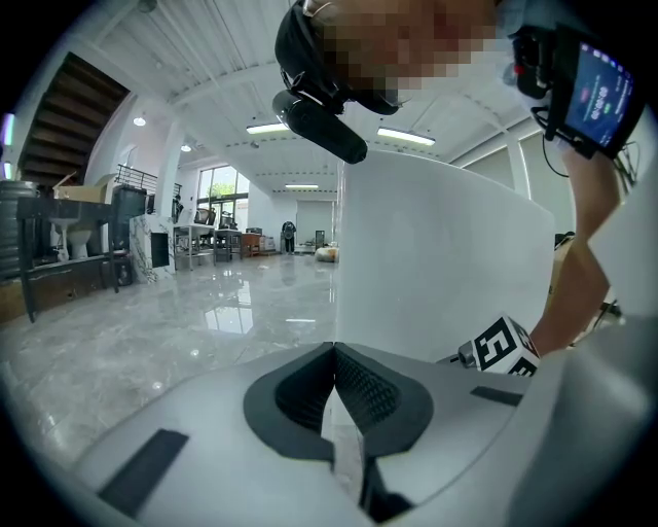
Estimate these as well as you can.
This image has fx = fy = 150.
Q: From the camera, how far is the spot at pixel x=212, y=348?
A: ~20.1 inches
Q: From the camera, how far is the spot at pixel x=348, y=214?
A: ~8.9 inches
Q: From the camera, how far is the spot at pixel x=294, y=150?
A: ~135.6 inches
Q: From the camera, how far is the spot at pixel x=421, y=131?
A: ~92.4 inches
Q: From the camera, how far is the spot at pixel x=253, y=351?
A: ~22.1 inches
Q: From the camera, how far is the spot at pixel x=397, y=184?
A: ~8.3 inches
